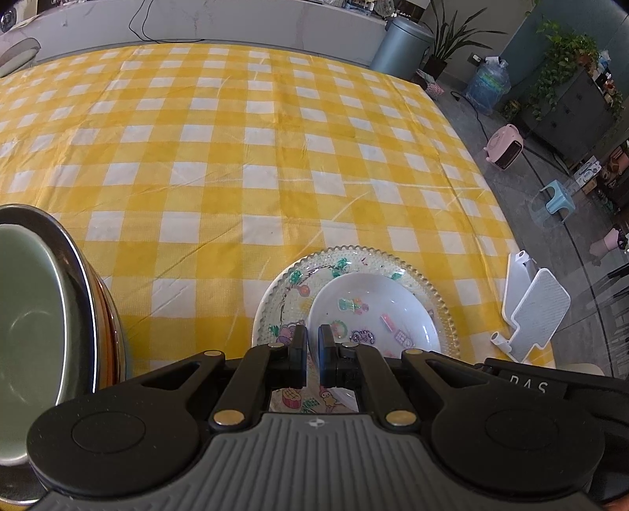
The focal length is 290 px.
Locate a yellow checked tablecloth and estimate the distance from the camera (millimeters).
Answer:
[252,149], 248 millimeters

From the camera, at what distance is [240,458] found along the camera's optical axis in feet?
0.151

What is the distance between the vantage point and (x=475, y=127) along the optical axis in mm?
1433

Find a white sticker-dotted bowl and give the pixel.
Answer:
(374, 306)

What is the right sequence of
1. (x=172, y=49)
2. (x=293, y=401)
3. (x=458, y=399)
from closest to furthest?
(x=458, y=399)
(x=293, y=401)
(x=172, y=49)

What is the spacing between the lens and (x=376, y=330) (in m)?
0.177

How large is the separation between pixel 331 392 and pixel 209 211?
0.150 meters

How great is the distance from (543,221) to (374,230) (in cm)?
153.1

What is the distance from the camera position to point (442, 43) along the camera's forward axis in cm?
128.7

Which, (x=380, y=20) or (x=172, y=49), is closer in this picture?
(x=172, y=49)

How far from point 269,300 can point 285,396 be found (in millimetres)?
58

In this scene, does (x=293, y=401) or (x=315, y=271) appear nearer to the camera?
(x=293, y=401)

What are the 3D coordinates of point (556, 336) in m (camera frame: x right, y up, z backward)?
(0.954, -0.290, -0.845)

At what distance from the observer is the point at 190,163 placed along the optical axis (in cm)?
22.1

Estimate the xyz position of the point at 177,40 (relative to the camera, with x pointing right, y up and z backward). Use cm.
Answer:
(-68.3, 110.8, -102.0)

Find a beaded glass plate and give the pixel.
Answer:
(299, 282)

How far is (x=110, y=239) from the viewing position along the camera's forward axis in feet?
0.559

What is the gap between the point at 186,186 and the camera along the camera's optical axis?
21.0 centimetres

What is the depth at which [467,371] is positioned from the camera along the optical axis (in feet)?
0.259

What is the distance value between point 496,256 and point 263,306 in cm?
26.5
